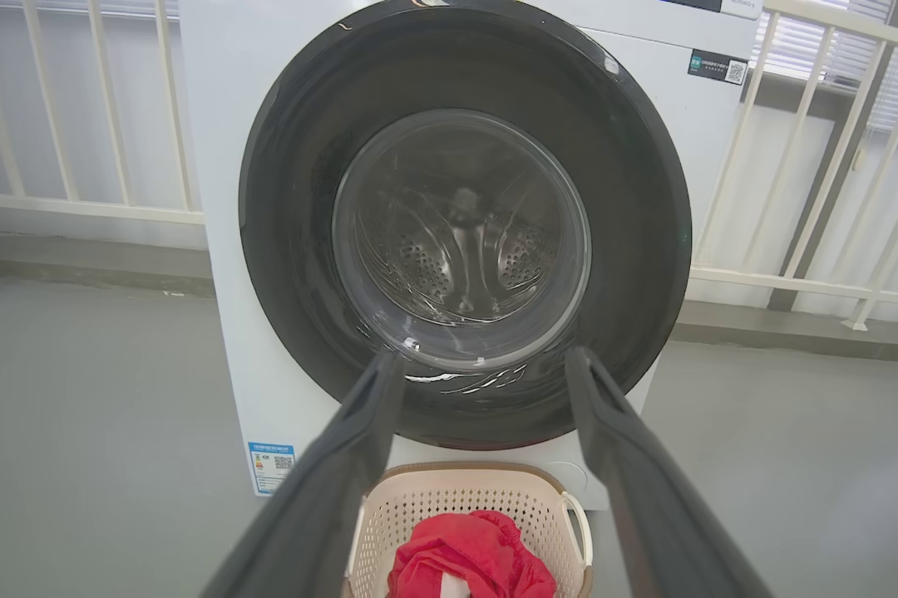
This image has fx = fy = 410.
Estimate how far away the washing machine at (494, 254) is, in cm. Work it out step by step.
True size ~ 55.5 cm
Edges: (210, 254), (689, 254)
Apparent size = 689 - 210 = 479 px
Depth = focal length * true size / apparent size = 410 * 55.5 / 479 = 47.5 cm
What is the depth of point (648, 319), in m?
0.451
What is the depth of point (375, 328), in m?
0.553
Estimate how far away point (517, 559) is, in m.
0.545
